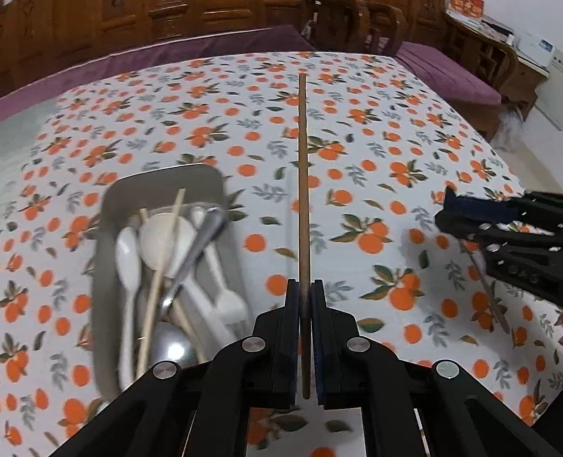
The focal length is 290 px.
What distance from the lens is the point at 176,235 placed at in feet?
0.83

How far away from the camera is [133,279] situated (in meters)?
0.23

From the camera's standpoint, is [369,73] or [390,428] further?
[369,73]

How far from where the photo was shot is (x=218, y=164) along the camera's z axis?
0.34m

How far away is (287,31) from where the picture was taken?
978 millimetres

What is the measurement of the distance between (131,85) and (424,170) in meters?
0.56

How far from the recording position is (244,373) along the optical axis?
68 mm

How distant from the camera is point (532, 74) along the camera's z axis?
3.049ft

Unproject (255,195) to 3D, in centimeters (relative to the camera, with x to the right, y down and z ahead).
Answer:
(-2.9, -3.7, 31.7)

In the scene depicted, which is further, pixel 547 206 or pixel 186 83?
pixel 186 83

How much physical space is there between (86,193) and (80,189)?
0.02 m

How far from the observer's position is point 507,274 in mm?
124

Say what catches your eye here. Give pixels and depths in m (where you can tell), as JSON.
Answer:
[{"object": "brown wooden chopstick", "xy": [303, 188]}, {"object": "orange-print cloth", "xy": [375, 124], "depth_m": 0.420}, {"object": "grey utensil tray", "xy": [116, 198], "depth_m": 0.253}]

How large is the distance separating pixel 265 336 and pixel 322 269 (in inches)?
7.40

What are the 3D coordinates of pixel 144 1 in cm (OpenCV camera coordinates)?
(-59.3, -91.7, 79.9)

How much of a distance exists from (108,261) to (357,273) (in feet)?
0.77

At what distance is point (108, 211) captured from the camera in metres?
0.24

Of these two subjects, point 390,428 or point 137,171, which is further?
point 137,171
